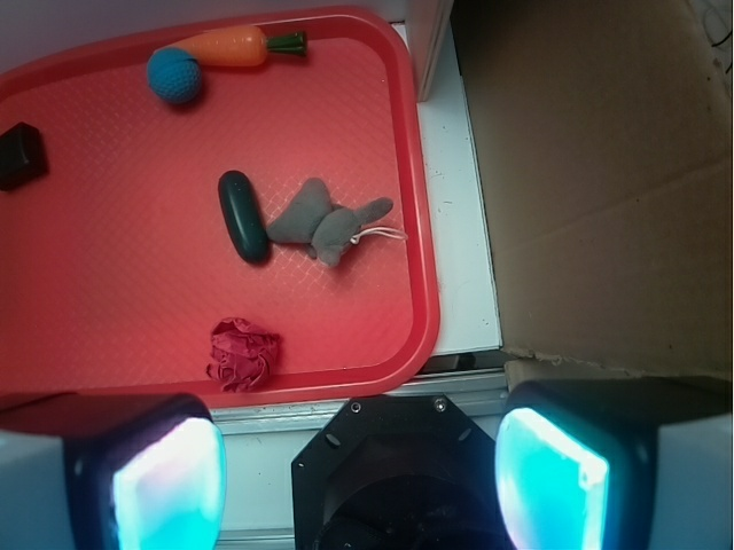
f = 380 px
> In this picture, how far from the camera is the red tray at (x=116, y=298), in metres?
About 0.293 m.
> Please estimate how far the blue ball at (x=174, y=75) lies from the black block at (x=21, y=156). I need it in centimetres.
About 14.8 cm.
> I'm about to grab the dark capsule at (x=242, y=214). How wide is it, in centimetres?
About 2.6 cm.
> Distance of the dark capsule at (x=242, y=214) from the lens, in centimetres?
About 27.5 cm.
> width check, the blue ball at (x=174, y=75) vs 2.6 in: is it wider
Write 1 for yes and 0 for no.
0
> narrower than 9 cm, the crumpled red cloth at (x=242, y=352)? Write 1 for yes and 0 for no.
1
